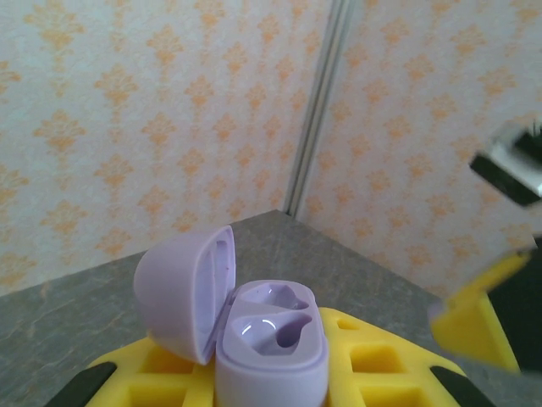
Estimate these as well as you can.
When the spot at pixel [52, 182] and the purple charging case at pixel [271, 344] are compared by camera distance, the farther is the spot at pixel [52, 182].
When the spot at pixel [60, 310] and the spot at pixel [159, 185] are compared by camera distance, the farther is the spot at pixel [159, 185].
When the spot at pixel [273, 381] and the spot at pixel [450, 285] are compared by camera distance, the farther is the spot at pixel [450, 285].
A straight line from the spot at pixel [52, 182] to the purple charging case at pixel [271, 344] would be 47.5 centimeters long.
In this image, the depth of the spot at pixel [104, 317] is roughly 44.9 centimeters.
